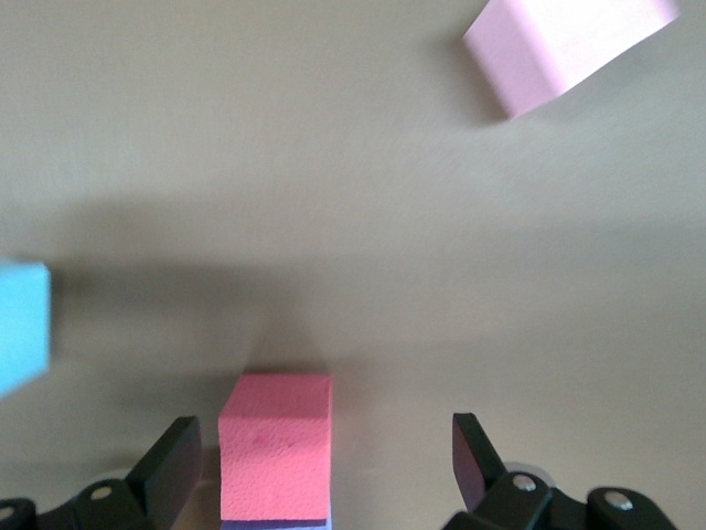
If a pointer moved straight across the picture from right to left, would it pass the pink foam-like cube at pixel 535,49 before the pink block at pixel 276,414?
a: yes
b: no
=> a: yes
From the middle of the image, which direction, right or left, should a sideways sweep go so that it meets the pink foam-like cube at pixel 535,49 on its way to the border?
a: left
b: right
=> b: right
